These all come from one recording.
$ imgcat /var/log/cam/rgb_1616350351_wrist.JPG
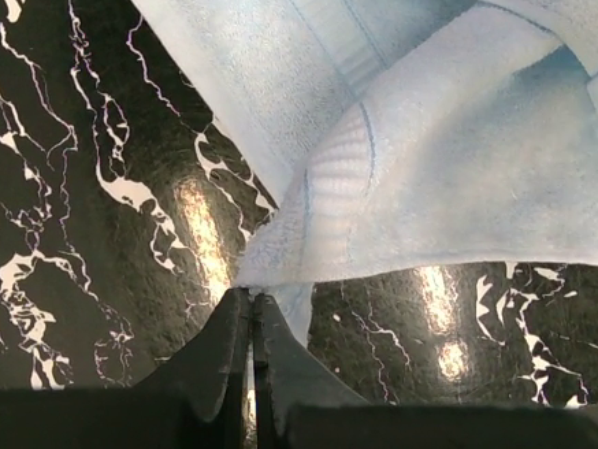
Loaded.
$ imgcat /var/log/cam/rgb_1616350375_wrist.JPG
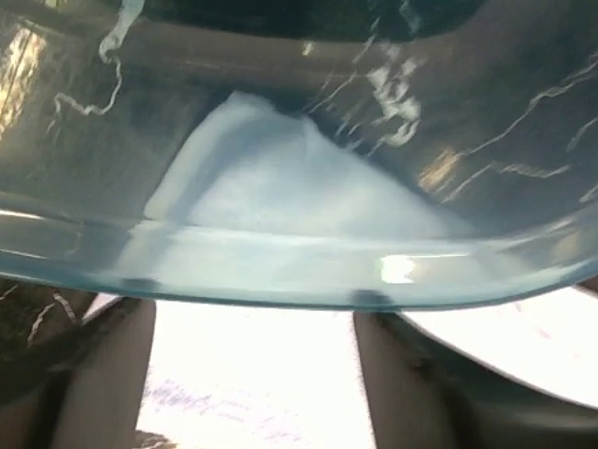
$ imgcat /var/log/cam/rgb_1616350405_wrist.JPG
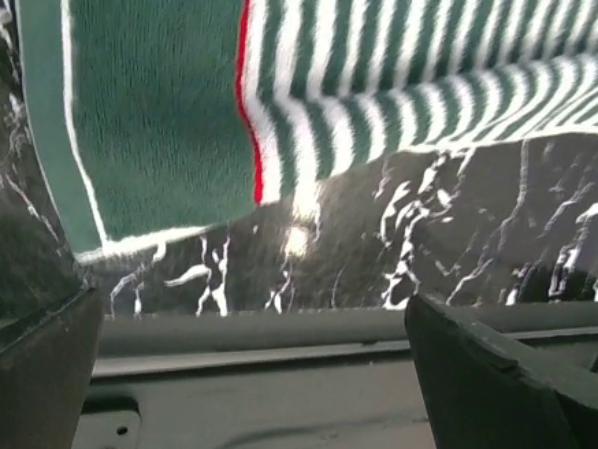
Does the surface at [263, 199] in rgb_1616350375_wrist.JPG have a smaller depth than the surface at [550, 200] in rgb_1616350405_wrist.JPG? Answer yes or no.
yes
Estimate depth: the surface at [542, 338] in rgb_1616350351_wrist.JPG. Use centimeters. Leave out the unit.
28.8
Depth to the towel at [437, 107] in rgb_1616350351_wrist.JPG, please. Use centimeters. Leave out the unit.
19.9
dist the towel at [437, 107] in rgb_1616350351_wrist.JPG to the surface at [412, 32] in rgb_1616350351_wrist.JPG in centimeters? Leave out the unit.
7.8
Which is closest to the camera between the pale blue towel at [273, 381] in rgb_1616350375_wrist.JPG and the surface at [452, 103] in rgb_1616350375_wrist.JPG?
surface at [452, 103] in rgb_1616350375_wrist.JPG
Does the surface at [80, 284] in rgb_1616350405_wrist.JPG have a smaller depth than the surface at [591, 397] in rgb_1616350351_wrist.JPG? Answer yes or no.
yes
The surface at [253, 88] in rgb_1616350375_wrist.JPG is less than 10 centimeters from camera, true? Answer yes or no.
no
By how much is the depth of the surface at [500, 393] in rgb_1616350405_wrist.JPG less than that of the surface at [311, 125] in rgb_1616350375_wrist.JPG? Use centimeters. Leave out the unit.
9.2
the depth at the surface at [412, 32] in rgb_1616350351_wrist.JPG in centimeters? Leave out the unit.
25.9
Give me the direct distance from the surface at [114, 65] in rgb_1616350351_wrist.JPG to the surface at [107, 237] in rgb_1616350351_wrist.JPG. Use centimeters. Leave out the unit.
9.0
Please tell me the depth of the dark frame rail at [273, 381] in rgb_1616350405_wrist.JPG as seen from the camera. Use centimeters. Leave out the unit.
32.8
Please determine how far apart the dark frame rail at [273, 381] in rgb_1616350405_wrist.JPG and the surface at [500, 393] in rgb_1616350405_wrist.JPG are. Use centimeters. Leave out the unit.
24.5
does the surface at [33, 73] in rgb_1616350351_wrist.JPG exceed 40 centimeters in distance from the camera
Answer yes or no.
no
